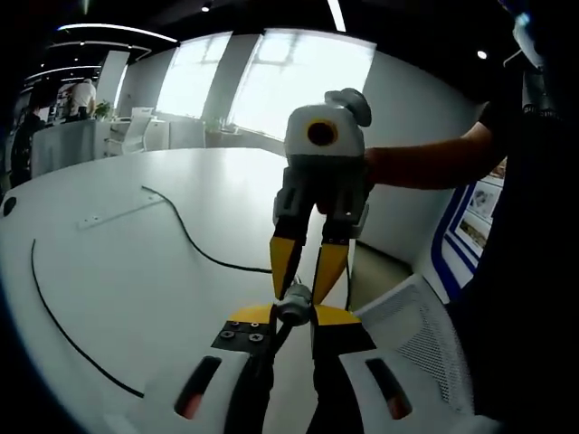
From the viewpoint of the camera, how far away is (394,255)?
7.511 feet

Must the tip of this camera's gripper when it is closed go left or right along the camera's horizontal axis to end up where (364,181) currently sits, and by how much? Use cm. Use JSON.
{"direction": "right", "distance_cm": 6.4}

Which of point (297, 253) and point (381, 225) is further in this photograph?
point (381, 225)

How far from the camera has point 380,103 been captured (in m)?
1.841

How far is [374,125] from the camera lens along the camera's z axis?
195.7cm

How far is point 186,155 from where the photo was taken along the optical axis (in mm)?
975

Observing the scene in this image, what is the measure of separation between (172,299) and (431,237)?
256.1cm

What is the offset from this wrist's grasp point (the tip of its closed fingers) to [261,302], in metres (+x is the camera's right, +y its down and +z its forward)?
(-0.059, 0.091, 0.202)

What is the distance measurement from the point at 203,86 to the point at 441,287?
15.822 feet

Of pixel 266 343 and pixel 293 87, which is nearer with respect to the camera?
pixel 266 343

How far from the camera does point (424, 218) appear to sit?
1.980m

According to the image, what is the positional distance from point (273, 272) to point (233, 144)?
9.197 feet

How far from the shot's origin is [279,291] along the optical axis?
134 mm

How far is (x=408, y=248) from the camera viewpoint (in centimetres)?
218.2

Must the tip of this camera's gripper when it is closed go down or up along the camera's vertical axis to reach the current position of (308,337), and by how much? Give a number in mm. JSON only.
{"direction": "down", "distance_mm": 141}

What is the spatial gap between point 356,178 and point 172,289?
0.322m

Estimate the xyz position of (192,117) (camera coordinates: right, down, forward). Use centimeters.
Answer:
(-200.9, -203.8, 303.4)

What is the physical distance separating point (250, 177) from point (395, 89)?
216.2 centimetres

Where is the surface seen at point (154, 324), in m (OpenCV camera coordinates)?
(-0.203, 0.153, 0.193)

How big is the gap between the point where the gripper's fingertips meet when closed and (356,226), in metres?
0.081

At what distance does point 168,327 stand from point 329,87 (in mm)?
2773

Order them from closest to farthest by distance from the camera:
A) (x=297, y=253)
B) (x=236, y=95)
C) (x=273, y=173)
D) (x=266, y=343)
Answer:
(x=266, y=343) < (x=297, y=253) < (x=273, y=173) < (x=236, y=95)

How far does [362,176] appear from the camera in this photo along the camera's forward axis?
0.566 feet

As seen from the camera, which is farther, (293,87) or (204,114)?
(204,114)

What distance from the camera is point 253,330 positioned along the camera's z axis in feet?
0.257

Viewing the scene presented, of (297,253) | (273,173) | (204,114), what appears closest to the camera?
(297,253)

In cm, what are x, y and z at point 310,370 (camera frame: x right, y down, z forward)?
(2.6, 22.7, 22.1)
